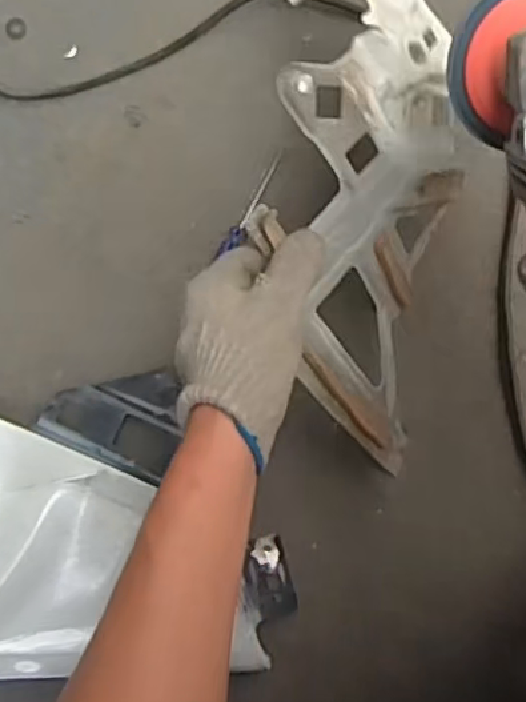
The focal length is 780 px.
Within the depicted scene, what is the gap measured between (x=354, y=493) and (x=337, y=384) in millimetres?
148

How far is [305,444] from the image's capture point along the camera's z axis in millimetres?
593

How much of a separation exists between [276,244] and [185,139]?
18.3 centimetres

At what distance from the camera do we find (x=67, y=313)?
2.013 ft

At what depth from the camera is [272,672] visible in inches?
23.53

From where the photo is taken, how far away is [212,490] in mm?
400

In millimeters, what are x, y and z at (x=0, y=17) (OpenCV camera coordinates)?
(-209, -266, 629)

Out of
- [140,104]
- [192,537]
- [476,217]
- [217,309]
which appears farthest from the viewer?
[140,104]

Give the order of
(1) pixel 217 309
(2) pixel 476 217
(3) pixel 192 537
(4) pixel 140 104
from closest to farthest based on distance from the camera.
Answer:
(3) pixel 192 537
(1) pixel 217 309
(2) pixel 476 217
(4) pixel 140 104

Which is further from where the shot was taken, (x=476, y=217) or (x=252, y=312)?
(x=476, y=217)

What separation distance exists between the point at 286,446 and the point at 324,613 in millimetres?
133

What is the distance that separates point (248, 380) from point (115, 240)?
246 mm

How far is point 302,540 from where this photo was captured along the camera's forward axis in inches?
23.64

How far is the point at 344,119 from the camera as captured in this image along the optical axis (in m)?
0.47

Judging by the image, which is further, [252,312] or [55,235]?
[55,235]

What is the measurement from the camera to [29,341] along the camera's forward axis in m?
0.61

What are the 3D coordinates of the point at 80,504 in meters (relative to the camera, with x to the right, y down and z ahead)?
(-0.130, 0.109, 0.564)

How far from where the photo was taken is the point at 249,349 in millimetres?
422

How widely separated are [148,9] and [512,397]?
0.41m

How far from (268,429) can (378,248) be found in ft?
0.45

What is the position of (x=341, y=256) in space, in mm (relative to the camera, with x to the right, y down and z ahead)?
(48, -57, 472)

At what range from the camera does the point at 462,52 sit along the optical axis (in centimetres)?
40.5

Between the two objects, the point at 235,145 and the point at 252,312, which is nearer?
the point at 252,312
